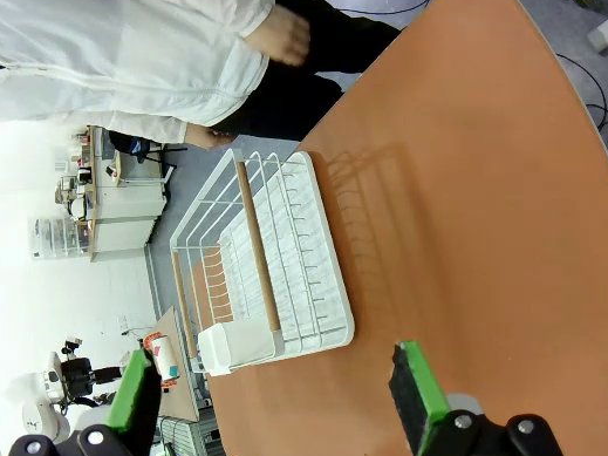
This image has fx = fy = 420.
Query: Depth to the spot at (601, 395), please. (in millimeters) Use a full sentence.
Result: The depth of the spot at (601, 395) is 292 mm.
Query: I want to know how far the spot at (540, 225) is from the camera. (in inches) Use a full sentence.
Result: The camera sees the spot at (540, 225) at a depth of 14.1 in.
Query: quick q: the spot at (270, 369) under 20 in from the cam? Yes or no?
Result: No
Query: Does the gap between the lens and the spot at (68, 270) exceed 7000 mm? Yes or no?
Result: No
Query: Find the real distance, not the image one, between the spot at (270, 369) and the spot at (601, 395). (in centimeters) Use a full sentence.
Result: Measured point to point, the spot at (270, 369) and the spot at (601, 395) are 69.7 cm apart.
